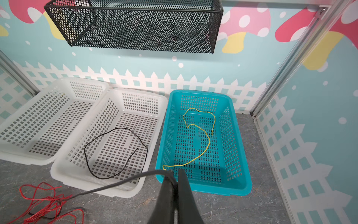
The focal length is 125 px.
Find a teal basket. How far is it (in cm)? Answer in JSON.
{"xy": [240, 147], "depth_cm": 40.3}
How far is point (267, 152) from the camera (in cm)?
51.9
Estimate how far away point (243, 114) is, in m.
0.630
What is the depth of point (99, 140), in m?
0.492
